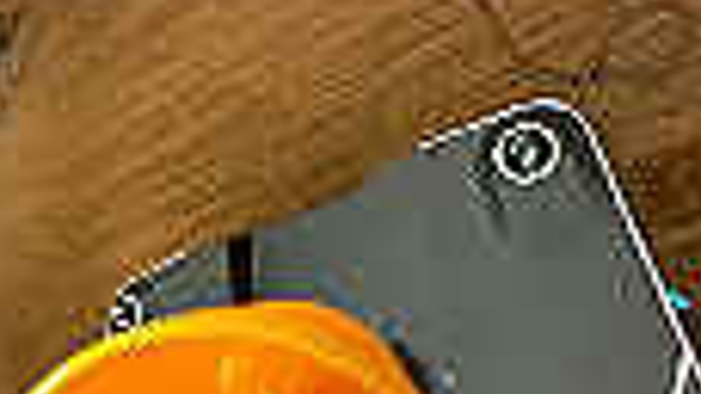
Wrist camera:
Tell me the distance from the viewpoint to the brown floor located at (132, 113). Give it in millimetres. The camera is 1101 mm from the brown floor located at (132, 113).
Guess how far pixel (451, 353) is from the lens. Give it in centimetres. Looks like 48.2 cm.
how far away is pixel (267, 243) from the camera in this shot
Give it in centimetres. It's 72.5 cm away.
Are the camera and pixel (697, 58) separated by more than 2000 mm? nope
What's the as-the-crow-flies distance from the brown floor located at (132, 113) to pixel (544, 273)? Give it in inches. I'd say 35.5 in.
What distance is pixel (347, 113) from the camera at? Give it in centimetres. About 87.1 cm.
